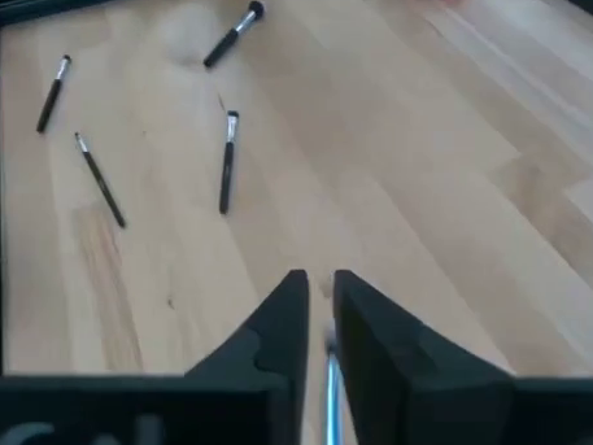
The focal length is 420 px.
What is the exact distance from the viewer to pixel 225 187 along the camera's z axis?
38.5cm

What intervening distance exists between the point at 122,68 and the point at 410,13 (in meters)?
0.365

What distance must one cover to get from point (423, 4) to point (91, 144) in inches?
17.52

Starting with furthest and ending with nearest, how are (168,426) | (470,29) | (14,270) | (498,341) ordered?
(470,29), (14,270), (498,341), (168,426)

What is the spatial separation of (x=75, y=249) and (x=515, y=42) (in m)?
0.526

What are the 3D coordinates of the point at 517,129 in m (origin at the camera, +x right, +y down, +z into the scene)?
(0.219, -0.093, 0.419)

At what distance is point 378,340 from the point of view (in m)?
0.075

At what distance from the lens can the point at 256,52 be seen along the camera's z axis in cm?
50.1

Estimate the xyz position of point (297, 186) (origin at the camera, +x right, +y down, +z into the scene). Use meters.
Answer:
(0.001, -0.033, 0.387)

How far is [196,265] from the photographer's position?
34.5 cm

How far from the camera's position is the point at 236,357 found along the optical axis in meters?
0.061

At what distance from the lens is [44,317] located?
32.4 cm

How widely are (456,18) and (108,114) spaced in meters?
0.435

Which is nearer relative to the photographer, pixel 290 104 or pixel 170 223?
pixel 170 223

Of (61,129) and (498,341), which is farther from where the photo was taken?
(61,129)

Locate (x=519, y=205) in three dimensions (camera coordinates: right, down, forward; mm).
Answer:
(194, -15, 368)

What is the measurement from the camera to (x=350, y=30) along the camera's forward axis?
1.704 ft

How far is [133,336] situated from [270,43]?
375 mm

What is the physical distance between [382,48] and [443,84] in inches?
3.53

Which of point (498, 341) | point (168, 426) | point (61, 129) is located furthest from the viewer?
point (61, 129)

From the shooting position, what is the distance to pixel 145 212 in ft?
1.235

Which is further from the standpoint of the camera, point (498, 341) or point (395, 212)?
point (395, 212)

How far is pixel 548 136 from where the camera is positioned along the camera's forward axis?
16.19 inches
